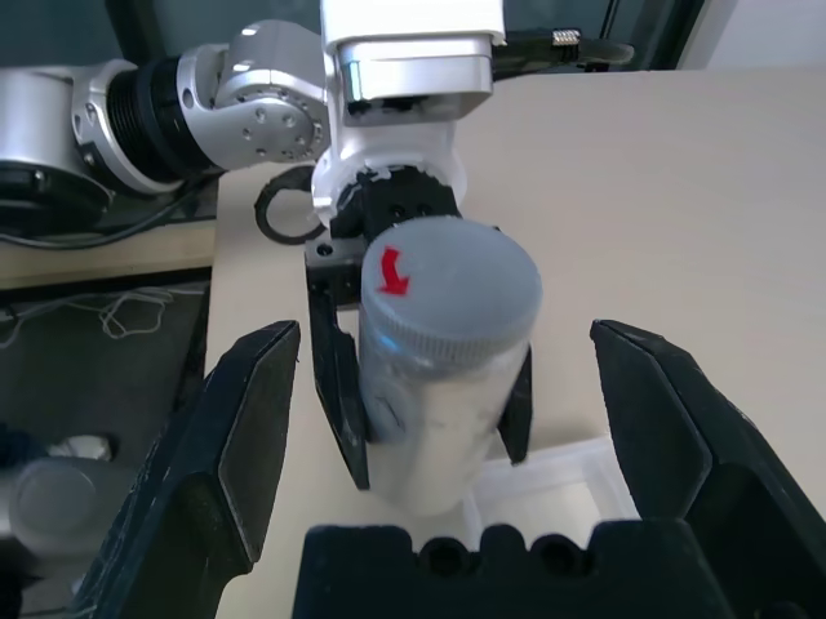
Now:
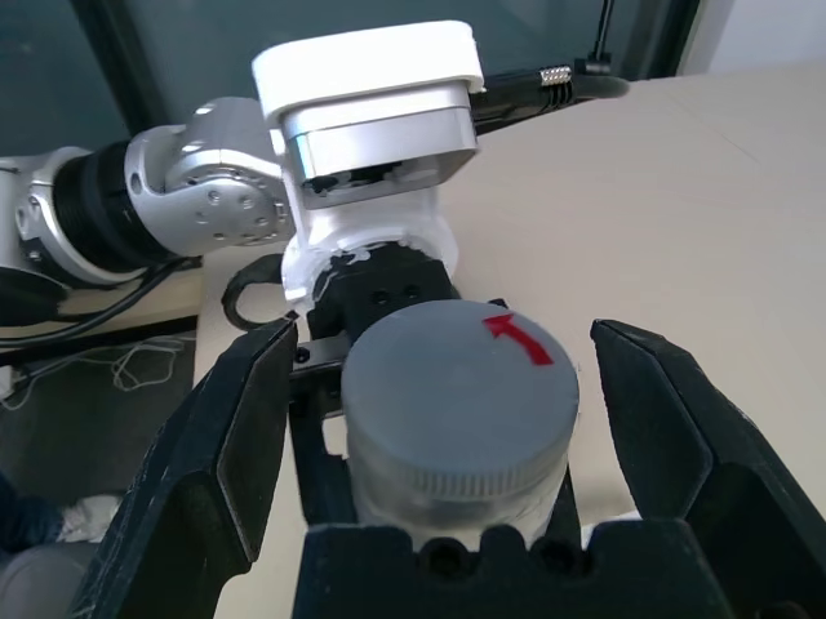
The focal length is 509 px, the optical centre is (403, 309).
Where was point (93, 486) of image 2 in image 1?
[79, 427]
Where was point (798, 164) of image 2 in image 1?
[776, 158]
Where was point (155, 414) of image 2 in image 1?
[142, 362]
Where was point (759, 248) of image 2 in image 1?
[731, 231]
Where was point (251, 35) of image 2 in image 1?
out of view
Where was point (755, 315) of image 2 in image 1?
[720, 289]
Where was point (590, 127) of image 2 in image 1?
[586, 108]
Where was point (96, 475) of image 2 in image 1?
[81, 416]
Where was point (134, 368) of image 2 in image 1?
[123, 317]
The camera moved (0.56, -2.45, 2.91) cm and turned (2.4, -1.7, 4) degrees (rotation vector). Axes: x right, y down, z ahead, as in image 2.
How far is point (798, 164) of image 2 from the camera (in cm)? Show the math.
In image 1: (776, 158)
Lens distortion: too large to triangulate
Depth by eye ~ 60.0 cm
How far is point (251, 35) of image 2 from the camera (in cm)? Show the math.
In image 1: out of view, so can't triangulate
Depth by eye ~ 109.0 cm
